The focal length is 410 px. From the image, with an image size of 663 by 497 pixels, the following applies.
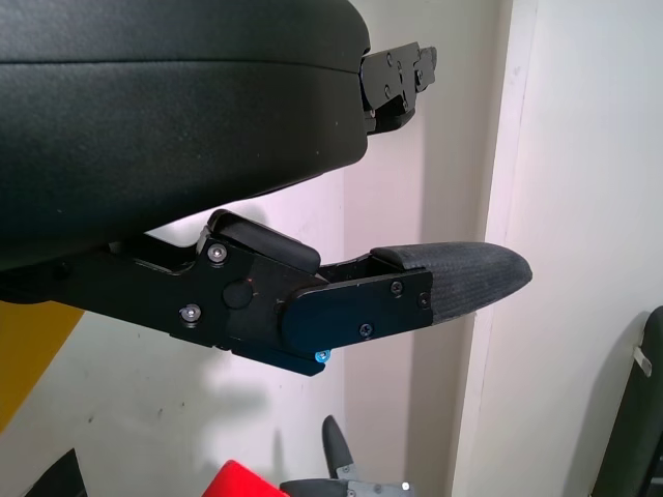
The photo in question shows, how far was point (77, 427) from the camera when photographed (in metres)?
0.202

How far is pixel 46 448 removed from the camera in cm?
18.6

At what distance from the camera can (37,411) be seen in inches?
7.15
